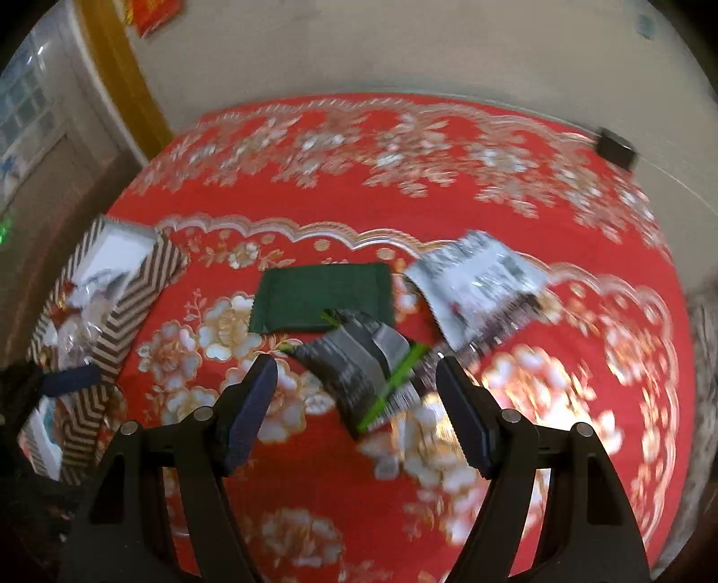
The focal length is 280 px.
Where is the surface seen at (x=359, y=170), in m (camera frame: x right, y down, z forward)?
(0.004, -0.119, 0.248)

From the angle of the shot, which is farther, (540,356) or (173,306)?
(173,306)

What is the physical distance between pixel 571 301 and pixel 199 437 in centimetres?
22.4

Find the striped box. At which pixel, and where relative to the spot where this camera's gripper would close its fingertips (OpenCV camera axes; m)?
(130, 300), offset (-0.187, -0.031, 0.044)

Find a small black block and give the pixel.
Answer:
(617, 148)

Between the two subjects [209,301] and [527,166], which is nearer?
[209,301]

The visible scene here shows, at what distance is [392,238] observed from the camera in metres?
0.20

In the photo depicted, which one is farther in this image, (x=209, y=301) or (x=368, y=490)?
(x=209, y=301)

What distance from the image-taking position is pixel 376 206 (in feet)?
0.72

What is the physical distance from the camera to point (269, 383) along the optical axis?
0.332ft

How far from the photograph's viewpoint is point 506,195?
0.21 metres

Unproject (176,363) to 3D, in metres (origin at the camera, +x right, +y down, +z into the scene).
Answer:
(-0.135, 0.052, 0.173)

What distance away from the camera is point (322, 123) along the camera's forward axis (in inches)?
12.43

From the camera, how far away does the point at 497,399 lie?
13.5cm

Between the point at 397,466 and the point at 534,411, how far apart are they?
0.283 feet

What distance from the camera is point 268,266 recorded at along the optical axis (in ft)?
0.67

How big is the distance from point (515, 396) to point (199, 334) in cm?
21.9

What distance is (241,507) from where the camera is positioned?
12.0cm

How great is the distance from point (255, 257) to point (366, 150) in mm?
163
